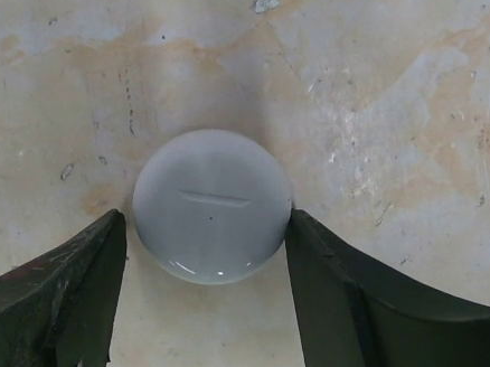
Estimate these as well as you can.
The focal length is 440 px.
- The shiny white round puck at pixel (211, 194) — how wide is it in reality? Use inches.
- The physical width of the shiny white round puck at pixel (211, 194) comes out to 1.9 inches.
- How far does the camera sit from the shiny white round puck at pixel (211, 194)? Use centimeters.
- The shiny white round puck at pixel (211, 194) has a depth from the camera of 13.4 centimeters.
